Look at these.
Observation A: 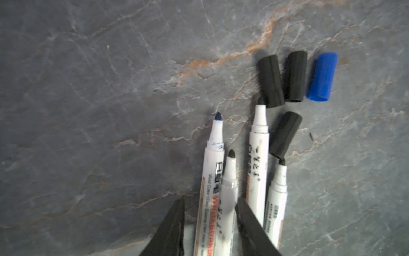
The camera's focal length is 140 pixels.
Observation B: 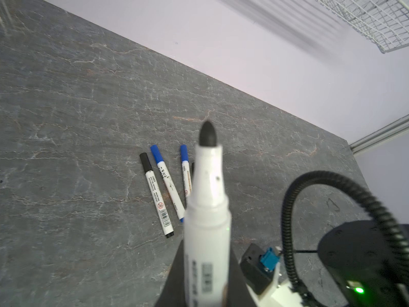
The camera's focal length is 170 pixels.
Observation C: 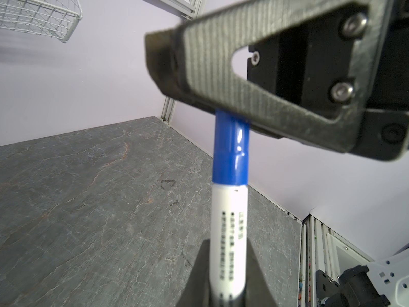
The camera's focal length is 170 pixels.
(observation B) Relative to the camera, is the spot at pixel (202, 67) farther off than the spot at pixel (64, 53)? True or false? true
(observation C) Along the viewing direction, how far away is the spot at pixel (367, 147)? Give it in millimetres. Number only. 67
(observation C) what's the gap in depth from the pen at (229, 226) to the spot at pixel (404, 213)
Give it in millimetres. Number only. 433
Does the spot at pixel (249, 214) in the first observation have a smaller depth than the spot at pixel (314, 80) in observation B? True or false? true
